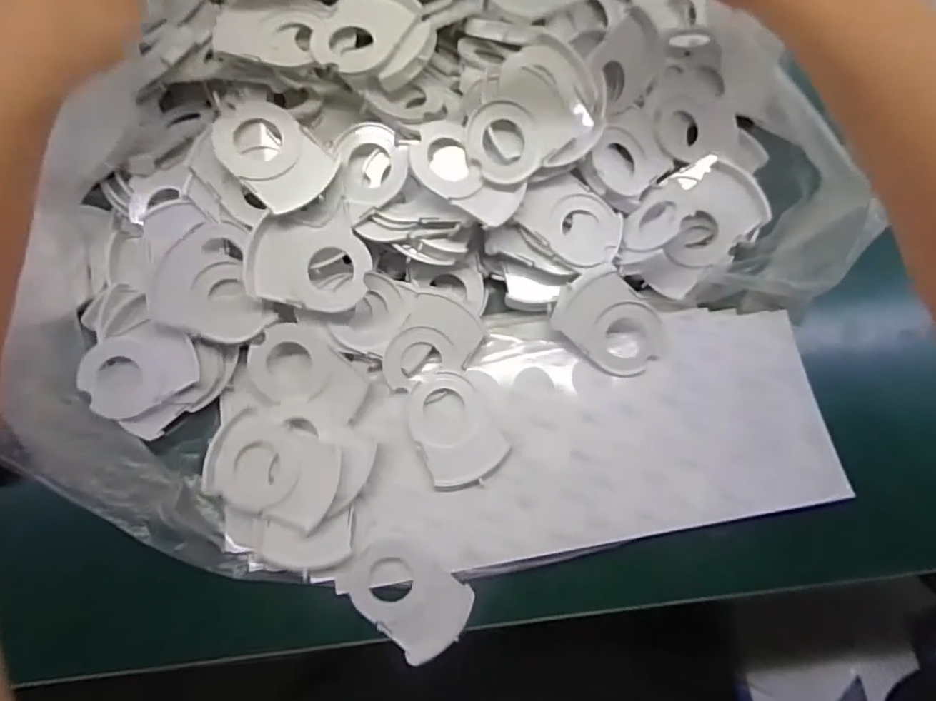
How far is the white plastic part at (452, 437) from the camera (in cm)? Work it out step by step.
Edge pixels: (423, 378), (481, 479)
Actual size ~ 8.0 cm
Apparent size = sqrt((481 - 423)**2 + (479 - 378)**2) = 116 px
Focal length ~ 560 px
Depth = focal length * actual size / apparent size = 560 * 8.0 / 116 = 38.6 cm
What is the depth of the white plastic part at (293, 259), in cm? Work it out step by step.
Edge pixels: (244, 264), (372, 264)
Actual size ~ 8.4 cm
Apparent size = 372 - 244 = 128 px
Depth = focal length * actual size / apparent size = 560 * 8.4 / 128 = 36.8 cm
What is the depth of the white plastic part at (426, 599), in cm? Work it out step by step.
Edge pixels: (364, 548), (455, 641)
Actual size ~ 8.5 cm
Apparent size = sqrt((455 - 364)**2 + (641 - 548)**2) = 130 px
Depth = focal length * actual size / apparent size = 560 * 8.5 / 130 = 36.6 cm
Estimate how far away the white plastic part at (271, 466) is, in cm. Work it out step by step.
Edge pixels: (209, 447), (334, 498)
Actual size ~ 8.9 cm
Apparent size = sqrt((334 - 209)**2 + (498 - 447)**2) = 135 px
Depth = focal length * actual size / apparent size = 560 * 8.9 / 135 = 36.9 cm
